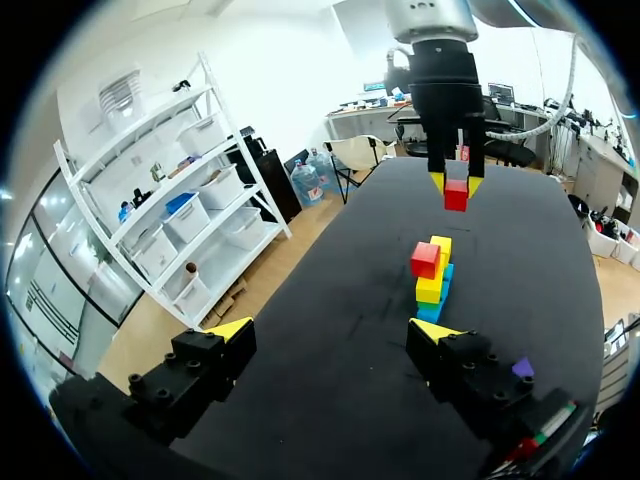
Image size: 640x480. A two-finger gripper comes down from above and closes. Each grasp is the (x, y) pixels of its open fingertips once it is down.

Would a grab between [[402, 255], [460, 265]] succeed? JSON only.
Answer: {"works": true}

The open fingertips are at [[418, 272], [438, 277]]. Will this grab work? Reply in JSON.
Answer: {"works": false, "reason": "too_narrow"}

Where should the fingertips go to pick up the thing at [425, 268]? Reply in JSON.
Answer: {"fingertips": [[409, 256], [453, 266]]}

